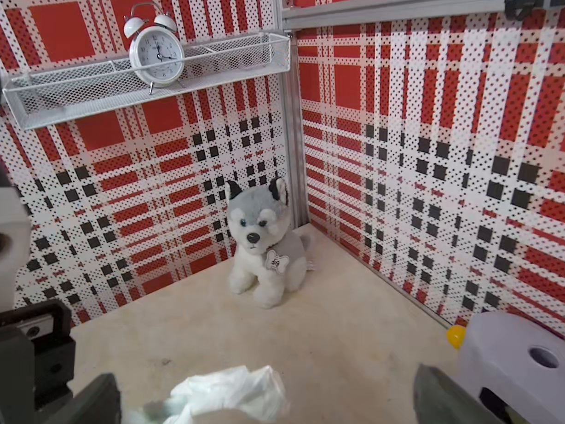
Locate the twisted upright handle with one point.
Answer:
(226, 393)

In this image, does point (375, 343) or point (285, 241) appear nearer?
point (375, 343)

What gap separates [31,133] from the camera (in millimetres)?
503

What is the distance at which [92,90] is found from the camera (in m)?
0.494

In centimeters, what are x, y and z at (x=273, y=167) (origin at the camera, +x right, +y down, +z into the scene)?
(-2.6, -10.5, 79.0)

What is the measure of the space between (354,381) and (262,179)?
0.474m

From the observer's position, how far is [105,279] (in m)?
0.663

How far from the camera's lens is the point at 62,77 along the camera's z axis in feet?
1.535

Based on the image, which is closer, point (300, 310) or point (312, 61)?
point (300, 310)

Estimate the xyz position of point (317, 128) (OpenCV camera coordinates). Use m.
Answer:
(0.076, -0.175, 0.708)

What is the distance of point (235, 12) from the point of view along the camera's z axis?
607 millimetres

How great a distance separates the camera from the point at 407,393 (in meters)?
0.454

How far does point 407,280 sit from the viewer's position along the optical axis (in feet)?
2.107

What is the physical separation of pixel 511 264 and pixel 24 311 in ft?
1.803

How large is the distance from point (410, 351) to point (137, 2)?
70.7 cm

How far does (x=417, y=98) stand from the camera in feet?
1.580

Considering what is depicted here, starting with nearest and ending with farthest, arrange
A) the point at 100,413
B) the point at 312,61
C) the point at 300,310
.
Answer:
the point at 100,413 < the point at 300,310 < the point at 312,61

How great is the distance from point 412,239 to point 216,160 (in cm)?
43.7
